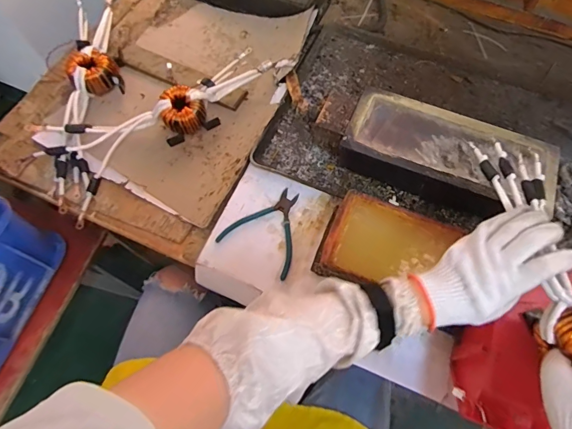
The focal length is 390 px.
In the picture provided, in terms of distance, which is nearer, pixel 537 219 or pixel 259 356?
pixel 259 356

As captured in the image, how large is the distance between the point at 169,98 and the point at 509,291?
63.1 cm

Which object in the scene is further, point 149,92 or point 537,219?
point 149,92

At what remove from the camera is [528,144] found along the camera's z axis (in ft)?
1.948

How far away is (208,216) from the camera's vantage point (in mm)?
690

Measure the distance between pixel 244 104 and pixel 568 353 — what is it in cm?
66.2

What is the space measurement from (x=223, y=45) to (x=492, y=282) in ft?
2.443

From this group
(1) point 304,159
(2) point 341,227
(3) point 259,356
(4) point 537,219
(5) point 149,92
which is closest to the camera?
(3) point 259,356

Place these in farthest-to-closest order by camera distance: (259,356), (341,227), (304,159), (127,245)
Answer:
(127,245) > (304,159) > (341,227) > (259,356)

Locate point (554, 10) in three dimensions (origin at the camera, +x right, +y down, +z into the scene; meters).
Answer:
(0.629, -0.477, 0.794)

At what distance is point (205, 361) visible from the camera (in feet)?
1.030

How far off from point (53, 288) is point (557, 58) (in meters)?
1.120

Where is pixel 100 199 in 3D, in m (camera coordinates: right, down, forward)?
(-0.323, -0.032, 0.728)

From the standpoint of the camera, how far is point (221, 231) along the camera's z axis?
66.8cm

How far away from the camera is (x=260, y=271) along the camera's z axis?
63.2 cm

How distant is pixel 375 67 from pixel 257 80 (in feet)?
0.836

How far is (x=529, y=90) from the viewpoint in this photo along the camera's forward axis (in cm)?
72.5

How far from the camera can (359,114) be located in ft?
2.093

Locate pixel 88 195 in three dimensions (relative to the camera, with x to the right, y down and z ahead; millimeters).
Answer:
(-340, -39, 722)

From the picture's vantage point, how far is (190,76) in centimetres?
82.2

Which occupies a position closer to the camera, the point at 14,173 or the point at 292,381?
the point at 292,381

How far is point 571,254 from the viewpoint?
0.386 m

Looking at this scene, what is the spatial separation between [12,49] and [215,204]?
51.05 inches
